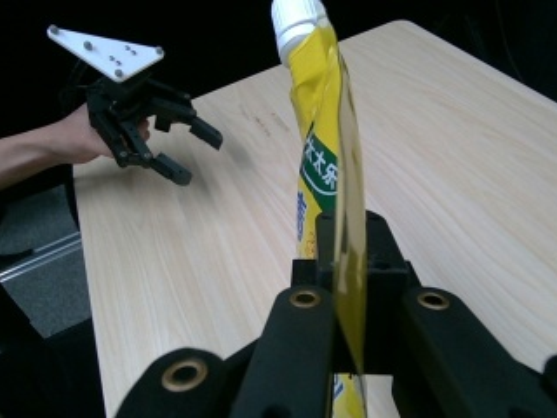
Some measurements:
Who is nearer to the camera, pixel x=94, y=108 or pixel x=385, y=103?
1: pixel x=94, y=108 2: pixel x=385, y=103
1
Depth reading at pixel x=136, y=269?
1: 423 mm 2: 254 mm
1
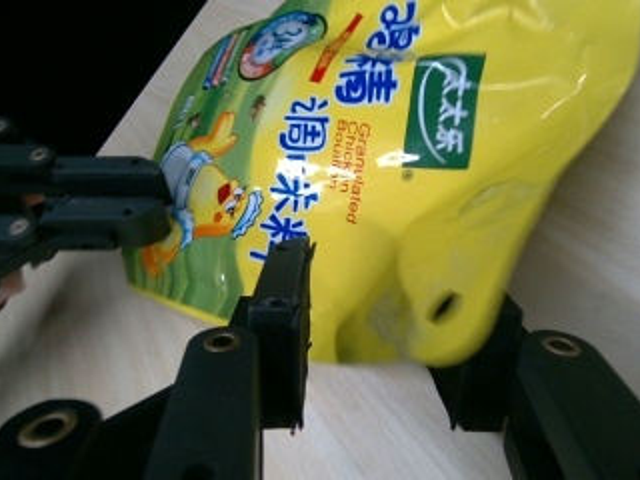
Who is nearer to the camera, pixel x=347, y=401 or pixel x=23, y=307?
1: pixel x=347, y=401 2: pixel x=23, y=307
1
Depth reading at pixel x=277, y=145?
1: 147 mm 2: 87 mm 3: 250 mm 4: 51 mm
1
